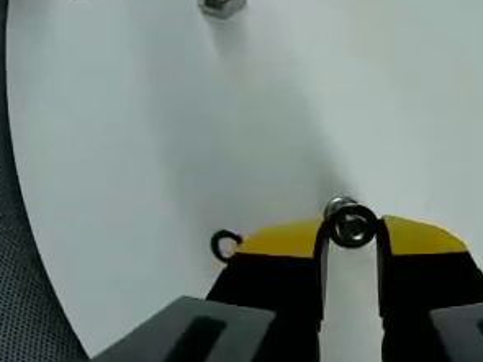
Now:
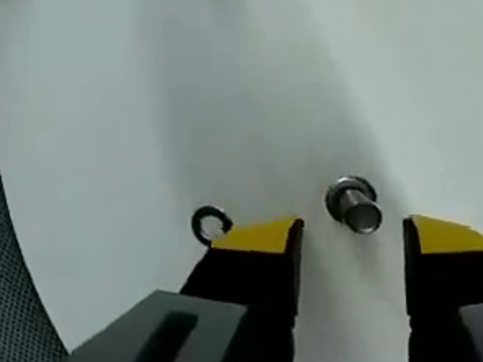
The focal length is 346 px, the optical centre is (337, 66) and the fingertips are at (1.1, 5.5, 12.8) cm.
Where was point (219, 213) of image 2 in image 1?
[233, 235]
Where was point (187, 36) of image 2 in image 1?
[199, 84]
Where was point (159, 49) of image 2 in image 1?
[174, 95]
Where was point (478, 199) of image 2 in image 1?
[455, 214]
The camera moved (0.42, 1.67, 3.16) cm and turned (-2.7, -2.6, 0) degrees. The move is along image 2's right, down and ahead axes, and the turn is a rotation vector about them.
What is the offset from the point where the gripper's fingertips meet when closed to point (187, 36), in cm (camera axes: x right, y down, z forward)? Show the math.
Same point in image 1: (199, 84)
Lens distortion: too large to triangulate
Depth: about 16.0 cm
Right of the camera: about -7.4 cm
Down from the camera: about -1.5 cm
Offset = (right, down, depth) - fingertips = (-7.4, -1.5, 16.0) - (1.1, 5.5, 12.8) = (-8.5, -7.0, 3.2) cm
Between the fingers? no
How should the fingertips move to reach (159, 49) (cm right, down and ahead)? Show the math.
Same point in image 1: (174, 95)
Lens distortion: too large to triangulate
Depth: about 15.8 cm
Right of the camera: about -9.0 cm
Down from the camera: about -0.8 cm
Offset = (right, down, depth) - fingertips = (-9.0, -0.8, 15.8) - (1.1, 5.5, 12.8) = (-10.1, -6.3, 3.0) cm
Between the fingers? no
